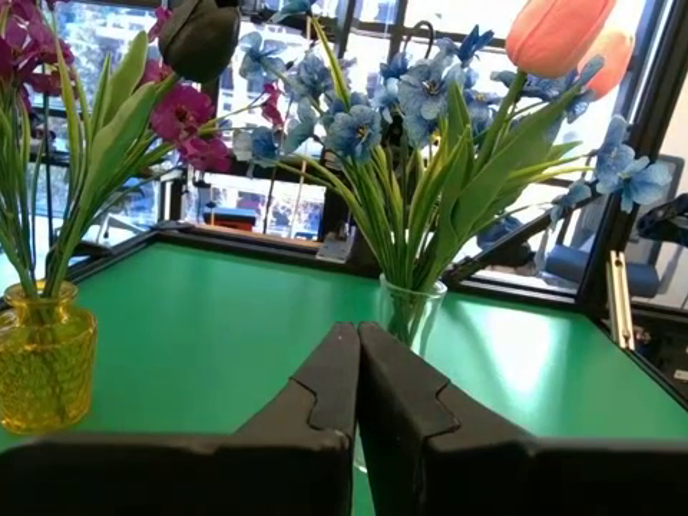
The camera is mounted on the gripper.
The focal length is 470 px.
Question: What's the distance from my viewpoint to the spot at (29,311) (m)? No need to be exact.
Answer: About 0.30 meters from the camera.

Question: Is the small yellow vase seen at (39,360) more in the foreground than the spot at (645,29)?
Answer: yes

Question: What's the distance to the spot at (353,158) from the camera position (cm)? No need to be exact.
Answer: That's 29 centimeters.

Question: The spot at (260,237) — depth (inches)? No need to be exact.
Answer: Roughly 34 inches.

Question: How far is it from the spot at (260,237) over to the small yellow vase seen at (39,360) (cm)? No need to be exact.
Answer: That's roughly 57 centimeters.

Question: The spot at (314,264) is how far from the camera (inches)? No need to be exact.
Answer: About 31 inches.

